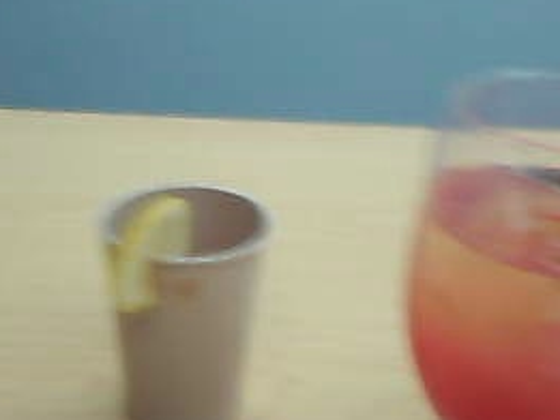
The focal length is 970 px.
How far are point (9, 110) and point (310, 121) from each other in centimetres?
25.4

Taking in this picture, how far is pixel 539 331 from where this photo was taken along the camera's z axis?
0.749 feet

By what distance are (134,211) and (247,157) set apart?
314 mm

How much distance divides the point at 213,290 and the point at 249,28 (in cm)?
44.4

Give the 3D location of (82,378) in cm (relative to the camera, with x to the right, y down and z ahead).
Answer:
(-9.5, 8.1, 47.1)

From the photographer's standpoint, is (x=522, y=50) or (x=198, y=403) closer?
(x=198, y=403)

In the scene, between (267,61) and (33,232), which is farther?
(267,61)

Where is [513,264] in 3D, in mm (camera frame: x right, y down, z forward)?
(55, 13, 229)

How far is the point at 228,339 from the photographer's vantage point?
417 millimetres

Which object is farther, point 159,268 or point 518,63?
point 518,63

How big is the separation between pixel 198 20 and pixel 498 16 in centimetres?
25.0

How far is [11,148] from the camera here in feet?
2.391

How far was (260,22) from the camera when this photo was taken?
79.9cm

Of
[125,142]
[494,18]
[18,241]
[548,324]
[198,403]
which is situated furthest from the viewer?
[494,18]

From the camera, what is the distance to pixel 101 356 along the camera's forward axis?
0.488m

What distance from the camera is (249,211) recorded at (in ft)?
1.453

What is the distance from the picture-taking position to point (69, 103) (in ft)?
2.695

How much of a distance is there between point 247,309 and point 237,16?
0.427m

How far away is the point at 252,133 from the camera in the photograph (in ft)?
2.601

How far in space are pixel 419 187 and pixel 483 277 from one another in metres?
0.485

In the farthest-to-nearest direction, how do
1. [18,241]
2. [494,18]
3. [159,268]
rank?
[494,18] > [18,241] > [159,268]

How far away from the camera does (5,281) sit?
548 millimetres

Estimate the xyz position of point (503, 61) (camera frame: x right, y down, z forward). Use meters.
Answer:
(0.190, -0.127, 0.826)
